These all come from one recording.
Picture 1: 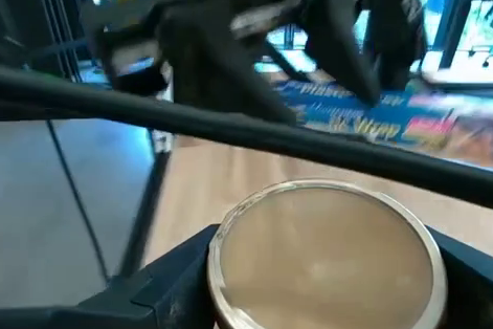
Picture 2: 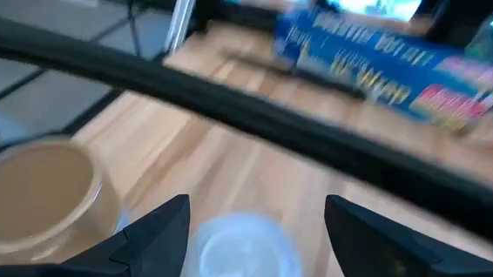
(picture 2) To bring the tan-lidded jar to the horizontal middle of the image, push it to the right.
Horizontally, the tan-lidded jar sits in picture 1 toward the right.
